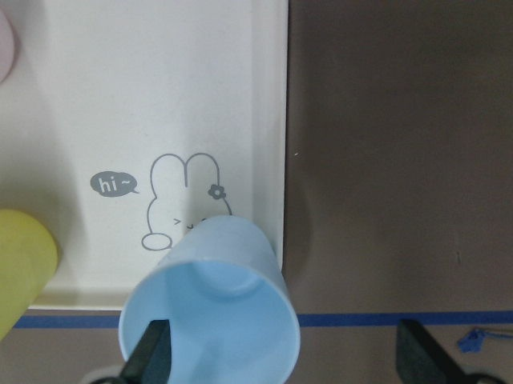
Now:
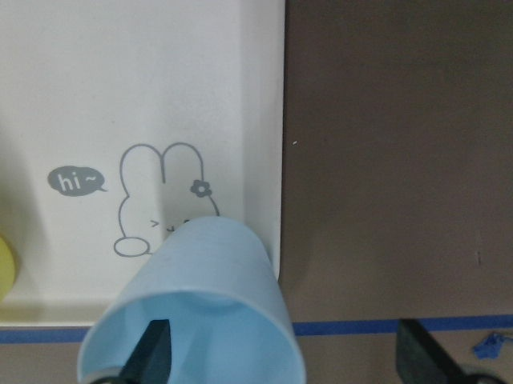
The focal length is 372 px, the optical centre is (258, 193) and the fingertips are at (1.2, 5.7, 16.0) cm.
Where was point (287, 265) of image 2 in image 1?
[289, 260]
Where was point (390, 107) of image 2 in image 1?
[377, 125]
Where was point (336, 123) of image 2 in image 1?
[330, 138]
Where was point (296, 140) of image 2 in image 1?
[297, 152]
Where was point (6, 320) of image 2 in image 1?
[47, 303]
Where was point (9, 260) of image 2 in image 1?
[54, 250]
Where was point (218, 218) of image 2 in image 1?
[230, 216]
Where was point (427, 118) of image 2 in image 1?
[409, 134]
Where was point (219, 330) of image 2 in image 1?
[229, 313]
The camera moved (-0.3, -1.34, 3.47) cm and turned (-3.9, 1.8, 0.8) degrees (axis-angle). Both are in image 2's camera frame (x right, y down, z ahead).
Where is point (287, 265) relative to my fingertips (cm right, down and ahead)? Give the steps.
In image 1: (289, 260)
Lens distortion: small
With the camera's turn undone = (289, 260) rotated by (3.9, -1.8, -0.8) degrees = (278, 234)
Parallax in y = 234 - 265 = -31 px
Pixels from centre = 234 - 193 = 41 px
Depth = (focal length * move down - pixels from centre * move ahead) / parallax = (372 * (-1.34) - 41 * 3.47) / (-31) = (-498.48 - 142.27) / (-31) = -640.75 / (-31) = 20.7 cm
Right of the camera = (x - centre x) * depth / focal length = (287 - 258) * 20.7 / 372 = 1.6 cm
Down from the camera = (y - centre y) * depth / focal length = (265 - 193) * 20.7 / 372 = 4.0 cm
From the fingertips = (right, down, depth) - fingertips = (1.6, 4.0, 20.7) - (1.2, 5.7, 16.0) = (0.4, -1.7, 4.7) cm
Between the fingers? no
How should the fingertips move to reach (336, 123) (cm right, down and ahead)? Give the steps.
In image 1: (330, 138)
Lens distortion: small
With the camera's turn undone = (330, 138) rotated by (3.9, -1.8, -0.8) degrees = (318, 111)
Parallax in x = 318 - 336 = -18 px
Pixels from centre = 318 - 258 = 60 px
Depth = (focal length * move right - pixels from centre * move ahead) / parallax = (372 * (-0.3) - 60 * 3.47) / (-18) = (-111.6 - 208.2) / (-18) = -319.8 / (-18) = 17.8 cm
Right of the camera = (x - centre x) * depth / focal length = (336 - 258) * 17.8 / 372 = 3.7 cm
Down from the camera = (y - centre y) * depth / focal length = (123 - 193) * 17.8 / 372 = -3.3 cm
From the fingertips = (right, down, depth) - fingertips = (3.7, -3.3, 17.8) - (1.2, 5.7, 16.0) = (2.5, -9.0, 1.8) cm
Between the fingers? no
